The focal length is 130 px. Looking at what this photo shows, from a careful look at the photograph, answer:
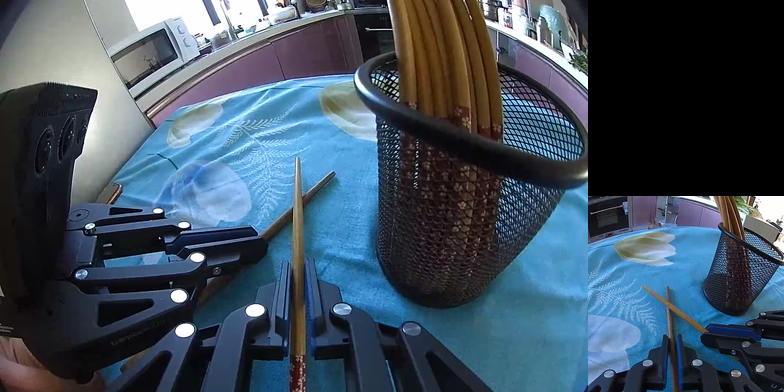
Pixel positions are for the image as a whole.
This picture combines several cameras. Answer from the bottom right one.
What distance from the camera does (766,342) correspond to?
140 millimetres

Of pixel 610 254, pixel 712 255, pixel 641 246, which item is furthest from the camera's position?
pixel 712 255

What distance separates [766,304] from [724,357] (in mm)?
135

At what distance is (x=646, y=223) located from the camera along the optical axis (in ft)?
6.62

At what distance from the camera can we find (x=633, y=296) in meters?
0.15

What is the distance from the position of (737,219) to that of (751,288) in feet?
0.29

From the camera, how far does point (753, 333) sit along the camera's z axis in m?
0.10

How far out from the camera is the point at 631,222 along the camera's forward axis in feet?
6.05

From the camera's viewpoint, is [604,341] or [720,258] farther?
[720,258]

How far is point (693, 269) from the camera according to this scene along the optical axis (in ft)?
0.69

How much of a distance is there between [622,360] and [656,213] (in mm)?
2160

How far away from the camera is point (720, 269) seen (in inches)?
5.58

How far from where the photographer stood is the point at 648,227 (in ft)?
5.24

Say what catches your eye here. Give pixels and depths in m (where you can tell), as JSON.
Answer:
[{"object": "blue tablecloth", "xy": [598, 297], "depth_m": 0.139}, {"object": "plain wooden chopstick", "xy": [669, 307], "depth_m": 0.146}, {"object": "black mesh holder", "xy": [741, 281]}, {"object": "oven", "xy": [608, 218], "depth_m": 1.537}]

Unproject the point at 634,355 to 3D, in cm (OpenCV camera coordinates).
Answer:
(-4.9, 6.0, 10.4)

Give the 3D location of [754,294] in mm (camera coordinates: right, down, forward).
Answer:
(86, -2, 139)

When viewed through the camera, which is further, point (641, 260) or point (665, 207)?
point (665, 207)

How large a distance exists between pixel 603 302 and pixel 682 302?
104 mm
